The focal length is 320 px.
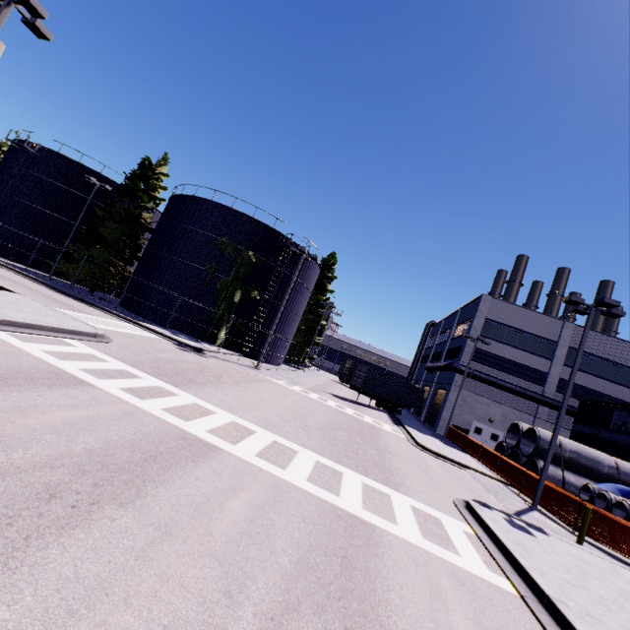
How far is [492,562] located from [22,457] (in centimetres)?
927

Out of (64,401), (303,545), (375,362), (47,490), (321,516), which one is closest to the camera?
(47,490)

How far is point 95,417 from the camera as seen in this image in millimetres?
6375

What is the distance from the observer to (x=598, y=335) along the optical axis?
102 feet

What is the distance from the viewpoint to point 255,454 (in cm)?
782

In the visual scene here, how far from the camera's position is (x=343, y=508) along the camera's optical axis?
680cm

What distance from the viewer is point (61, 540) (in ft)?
11.0

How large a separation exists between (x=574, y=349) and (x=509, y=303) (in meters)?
7.28

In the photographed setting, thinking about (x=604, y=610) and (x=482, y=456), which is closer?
(x=604, y=610)

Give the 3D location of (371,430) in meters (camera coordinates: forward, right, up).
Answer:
(18.22, 3.27, -6.69)

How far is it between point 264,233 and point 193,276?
295 inches

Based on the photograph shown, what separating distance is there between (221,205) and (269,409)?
22.1m

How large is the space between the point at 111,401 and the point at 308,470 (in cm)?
513

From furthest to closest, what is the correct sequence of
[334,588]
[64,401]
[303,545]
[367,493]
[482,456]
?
[482,456] → [367,493] → [64,401] → [303,545] → [334,588]

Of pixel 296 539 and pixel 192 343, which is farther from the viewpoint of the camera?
pixel 192 343

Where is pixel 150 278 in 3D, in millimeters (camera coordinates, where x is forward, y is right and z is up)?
(28969, -15163, 3395)

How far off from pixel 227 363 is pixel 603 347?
1390 inches

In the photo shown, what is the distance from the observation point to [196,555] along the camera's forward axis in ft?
12.8

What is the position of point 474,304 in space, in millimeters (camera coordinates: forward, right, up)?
(35094, 17821, 1152)

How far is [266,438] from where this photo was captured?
934 cm

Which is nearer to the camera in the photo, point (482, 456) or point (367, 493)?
point (367, 493)

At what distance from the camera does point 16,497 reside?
3.67 metres

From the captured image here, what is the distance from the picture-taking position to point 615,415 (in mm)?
23656
